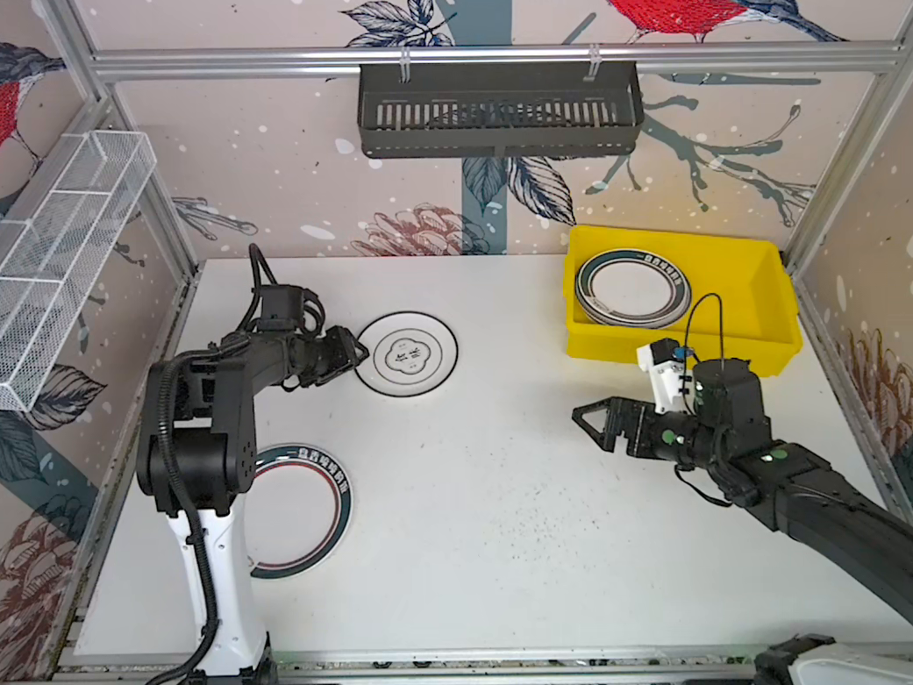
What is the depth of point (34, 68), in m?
0.877
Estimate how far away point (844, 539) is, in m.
0.538
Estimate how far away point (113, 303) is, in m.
1.046
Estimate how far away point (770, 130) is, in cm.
109.4
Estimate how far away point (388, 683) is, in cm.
78.0
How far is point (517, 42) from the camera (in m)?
0.984
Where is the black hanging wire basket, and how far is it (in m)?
(428, 112), 1.104 m
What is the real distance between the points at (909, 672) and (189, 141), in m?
1.174
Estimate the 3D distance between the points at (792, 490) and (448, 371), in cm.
58.2
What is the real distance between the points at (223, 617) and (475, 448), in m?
0.454
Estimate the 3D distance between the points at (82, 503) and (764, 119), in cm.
124.6
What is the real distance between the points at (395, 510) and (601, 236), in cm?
63.3
